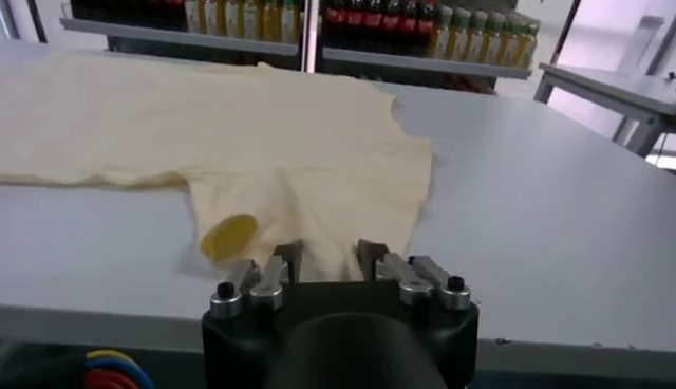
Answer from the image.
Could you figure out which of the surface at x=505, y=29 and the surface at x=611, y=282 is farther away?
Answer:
The surface at x=505, y=29.
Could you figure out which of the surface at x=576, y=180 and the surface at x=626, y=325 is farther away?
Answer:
The surface at x=576, y=180.
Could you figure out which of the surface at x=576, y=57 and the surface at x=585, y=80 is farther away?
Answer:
The surface at x=576, y=57.
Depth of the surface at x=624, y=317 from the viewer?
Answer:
About 224 mm.
